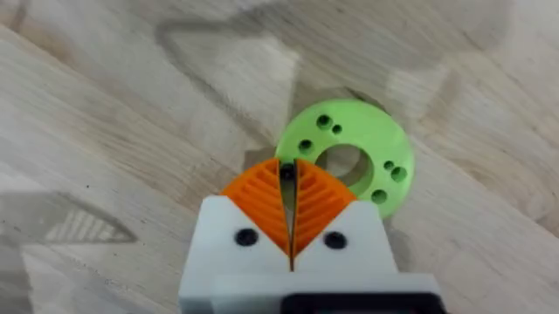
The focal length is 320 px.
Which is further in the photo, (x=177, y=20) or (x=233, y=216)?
(x=177, y=20)

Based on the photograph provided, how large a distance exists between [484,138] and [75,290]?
332 mm

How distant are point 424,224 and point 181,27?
0.214m

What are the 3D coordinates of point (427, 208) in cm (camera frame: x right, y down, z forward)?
(10.4, 4.1, 22.9)

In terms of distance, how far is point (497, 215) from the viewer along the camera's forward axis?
229mm

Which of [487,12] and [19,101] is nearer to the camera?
[487,12]

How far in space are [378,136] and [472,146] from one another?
0.073 metres

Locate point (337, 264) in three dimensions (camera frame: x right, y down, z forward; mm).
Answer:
(21, 44, 125)

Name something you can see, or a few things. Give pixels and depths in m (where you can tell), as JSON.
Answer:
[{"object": "tiny dark screw", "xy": [286, 174]}, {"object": "green disc", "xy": [362, 148], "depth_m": 0.197}]

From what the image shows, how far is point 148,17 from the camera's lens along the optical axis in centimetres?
19.8

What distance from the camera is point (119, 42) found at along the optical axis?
0.667 feet

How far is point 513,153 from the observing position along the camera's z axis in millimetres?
215

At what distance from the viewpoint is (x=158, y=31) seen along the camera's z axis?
0.201 metres

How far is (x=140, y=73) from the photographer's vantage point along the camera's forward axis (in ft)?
0.684

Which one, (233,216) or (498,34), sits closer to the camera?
(233,216)

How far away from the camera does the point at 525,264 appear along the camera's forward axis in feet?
0.786

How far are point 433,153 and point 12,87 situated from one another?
0.943 feet

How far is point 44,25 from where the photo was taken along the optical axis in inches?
7.95
